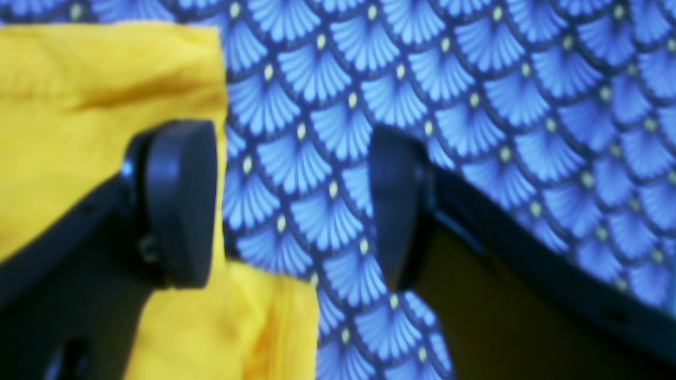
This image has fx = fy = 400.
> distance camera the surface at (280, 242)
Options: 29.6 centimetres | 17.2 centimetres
17.2 centimetres
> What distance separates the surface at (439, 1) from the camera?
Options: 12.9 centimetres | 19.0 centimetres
19.0 centimetres
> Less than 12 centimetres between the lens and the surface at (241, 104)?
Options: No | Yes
No
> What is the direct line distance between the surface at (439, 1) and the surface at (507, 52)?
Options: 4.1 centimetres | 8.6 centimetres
4.1 centimetres
